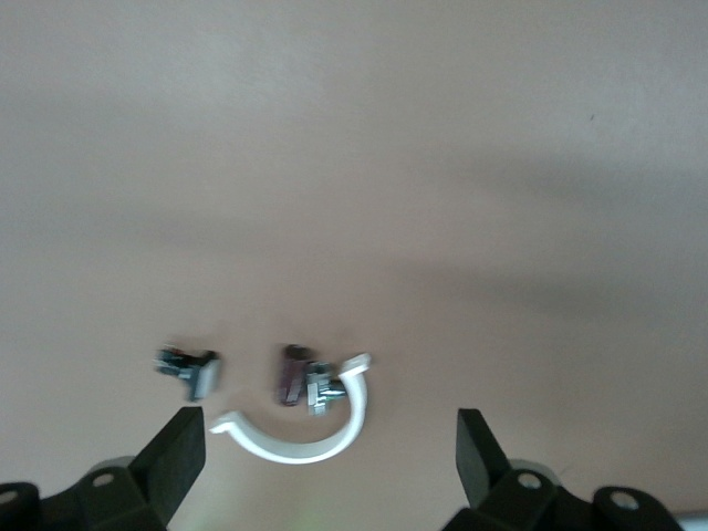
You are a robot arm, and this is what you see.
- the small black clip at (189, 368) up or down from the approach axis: down
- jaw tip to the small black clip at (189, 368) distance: 0.343 m
